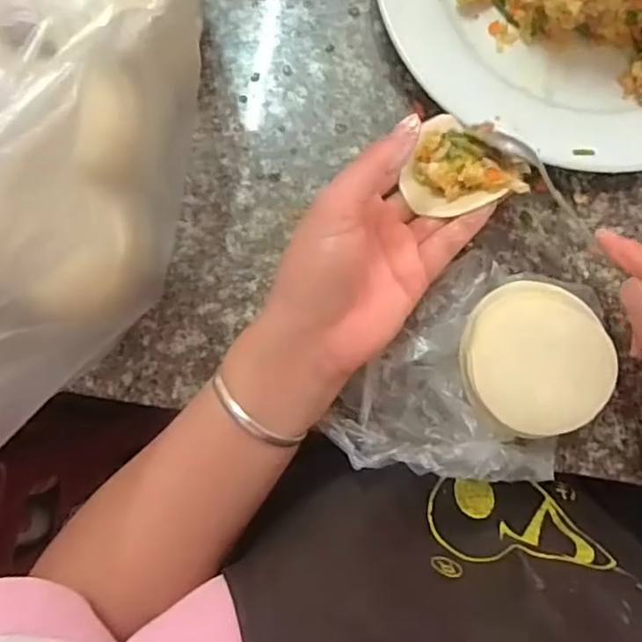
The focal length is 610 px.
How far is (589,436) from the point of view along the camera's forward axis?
343 millimetres

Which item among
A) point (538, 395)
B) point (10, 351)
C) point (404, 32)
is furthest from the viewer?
point (404, 32)

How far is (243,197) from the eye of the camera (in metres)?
0.358

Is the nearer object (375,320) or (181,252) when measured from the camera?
(375,320)

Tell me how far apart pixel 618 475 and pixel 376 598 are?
17.1cm

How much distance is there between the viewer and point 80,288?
290 mm

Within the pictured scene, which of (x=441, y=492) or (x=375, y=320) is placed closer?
(x=375, y=320)

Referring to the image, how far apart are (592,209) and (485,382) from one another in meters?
0.124

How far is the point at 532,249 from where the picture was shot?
0.347m

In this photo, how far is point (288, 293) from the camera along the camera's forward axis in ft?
0.881

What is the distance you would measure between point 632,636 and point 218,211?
0.943 ft

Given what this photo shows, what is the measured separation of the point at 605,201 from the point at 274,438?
0.227 meters

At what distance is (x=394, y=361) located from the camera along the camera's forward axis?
328 millimetres

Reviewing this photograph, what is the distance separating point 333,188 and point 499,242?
0.132m

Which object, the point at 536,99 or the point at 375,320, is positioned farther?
the point at 536,99

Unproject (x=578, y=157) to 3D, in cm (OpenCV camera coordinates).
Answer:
(13.6, -8.6, 32.4)

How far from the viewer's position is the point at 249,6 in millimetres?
362

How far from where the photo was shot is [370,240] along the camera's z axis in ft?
1.006

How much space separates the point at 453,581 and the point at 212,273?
0.680 feet

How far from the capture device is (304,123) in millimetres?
359

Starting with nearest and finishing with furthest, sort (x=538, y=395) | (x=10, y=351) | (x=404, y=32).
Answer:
(x=10, y=351) → (x=538, y=395) → (x=404, y=32)

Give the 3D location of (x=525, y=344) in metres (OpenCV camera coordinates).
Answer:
(0.101, 0.012, 0.304)

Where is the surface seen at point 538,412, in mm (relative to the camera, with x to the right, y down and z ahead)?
(106, 44, 299)
